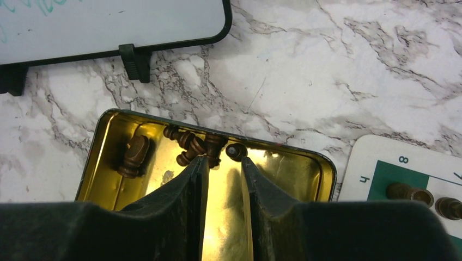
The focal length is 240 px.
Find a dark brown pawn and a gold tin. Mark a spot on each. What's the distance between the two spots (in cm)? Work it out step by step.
Dark brown pawn: at (135, 153), depth ≈ 20.4 cm
Gold tin: at (299, 168), depth ≈ 19.4 cm
Difference across the image ≈ 13.9 cm
Depth difference = 20.4 - 19.4 = 1.0 cm
Straight-line distance = √(difference across the image² + depth difference²) = √(13.9² + 1.0²) = 13.9 cm
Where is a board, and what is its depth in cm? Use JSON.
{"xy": [387, 161], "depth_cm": 18.3}
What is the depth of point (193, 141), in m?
0.195
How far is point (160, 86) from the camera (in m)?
0.229
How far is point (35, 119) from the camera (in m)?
0.250
